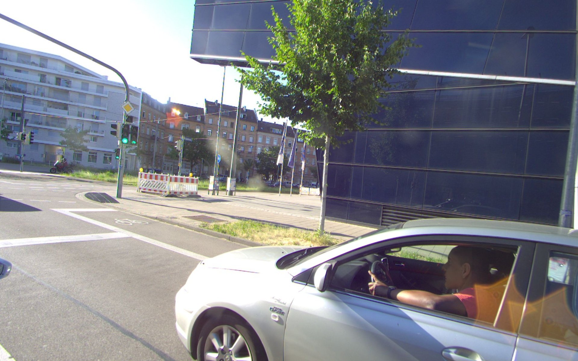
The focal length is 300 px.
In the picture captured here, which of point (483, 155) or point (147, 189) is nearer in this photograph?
point (483, 155)

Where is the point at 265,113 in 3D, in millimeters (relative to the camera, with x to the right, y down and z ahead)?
(-611, -1774, 7326)

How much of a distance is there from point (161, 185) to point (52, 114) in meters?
61.7

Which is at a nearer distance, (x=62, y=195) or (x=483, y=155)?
(x=483, y=155)

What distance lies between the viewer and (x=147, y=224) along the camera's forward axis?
26.8 ft

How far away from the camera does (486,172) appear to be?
9.44m

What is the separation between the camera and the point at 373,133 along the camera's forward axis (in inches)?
450

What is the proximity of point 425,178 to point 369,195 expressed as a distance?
2.07 meters

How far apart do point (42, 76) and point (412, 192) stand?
7896 cm

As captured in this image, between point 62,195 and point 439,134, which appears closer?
point 439,134

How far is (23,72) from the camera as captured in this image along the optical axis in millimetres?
60623

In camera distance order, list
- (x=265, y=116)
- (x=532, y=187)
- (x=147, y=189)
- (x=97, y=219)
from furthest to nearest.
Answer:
(x=147, y=189) → (x=532, y=187) → (x=97, y=219) → (x=265, y=116)

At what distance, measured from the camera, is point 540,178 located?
8.74m

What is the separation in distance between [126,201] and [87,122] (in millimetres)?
65056

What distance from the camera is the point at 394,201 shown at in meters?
10.9

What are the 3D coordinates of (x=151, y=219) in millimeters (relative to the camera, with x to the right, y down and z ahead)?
(-4256, 903, 9131)

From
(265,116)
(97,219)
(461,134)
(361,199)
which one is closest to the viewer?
(265,116)

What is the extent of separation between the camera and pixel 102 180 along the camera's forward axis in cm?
2578

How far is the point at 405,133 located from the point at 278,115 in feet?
19.0

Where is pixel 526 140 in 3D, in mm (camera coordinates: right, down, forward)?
(7144, -1416, 8976)

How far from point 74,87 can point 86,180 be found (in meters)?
53.3

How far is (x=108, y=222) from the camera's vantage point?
25.5 feet

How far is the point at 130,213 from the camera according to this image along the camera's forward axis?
9.70 meters
